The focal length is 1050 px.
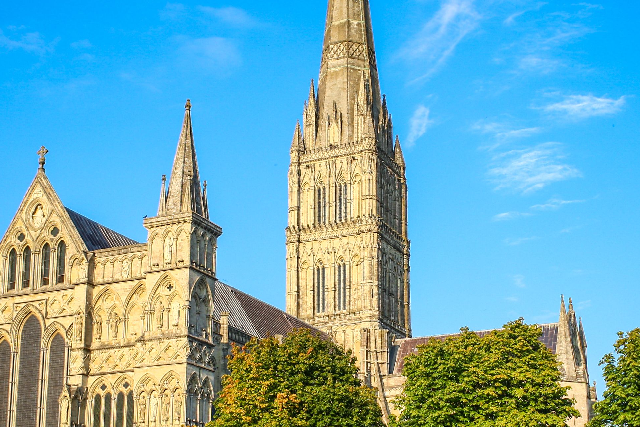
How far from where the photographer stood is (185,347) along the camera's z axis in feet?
177

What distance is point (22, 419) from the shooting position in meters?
58.0

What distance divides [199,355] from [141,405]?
3910 millimetres

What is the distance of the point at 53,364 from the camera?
2301 inches

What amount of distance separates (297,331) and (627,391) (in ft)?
50.6

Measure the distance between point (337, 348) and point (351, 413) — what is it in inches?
196

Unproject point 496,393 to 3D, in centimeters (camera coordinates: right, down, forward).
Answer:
(752, 766, 4422)

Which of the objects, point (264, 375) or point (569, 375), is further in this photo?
point (569, 375)

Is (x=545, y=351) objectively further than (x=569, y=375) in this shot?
No

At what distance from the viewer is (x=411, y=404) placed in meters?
45.9

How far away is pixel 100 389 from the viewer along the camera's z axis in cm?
5629

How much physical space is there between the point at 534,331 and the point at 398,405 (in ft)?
24.4

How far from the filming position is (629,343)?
45.5 m

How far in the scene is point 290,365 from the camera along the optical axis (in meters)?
47.8

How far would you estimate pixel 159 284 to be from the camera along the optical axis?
55820 mm

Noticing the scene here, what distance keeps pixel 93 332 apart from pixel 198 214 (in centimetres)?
880

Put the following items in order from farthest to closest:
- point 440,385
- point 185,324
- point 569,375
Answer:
point 569,375, point 185,324, point 440,385

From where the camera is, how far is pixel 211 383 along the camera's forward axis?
55.5 m

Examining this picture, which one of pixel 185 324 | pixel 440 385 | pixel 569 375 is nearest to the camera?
pixel 440 385

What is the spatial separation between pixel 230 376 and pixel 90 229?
17.1 m

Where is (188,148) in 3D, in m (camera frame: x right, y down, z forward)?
(-7.18, -3.52, 57.58)

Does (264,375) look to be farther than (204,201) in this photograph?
No

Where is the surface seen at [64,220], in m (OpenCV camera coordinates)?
(-14.41, 0.42, 59.84)
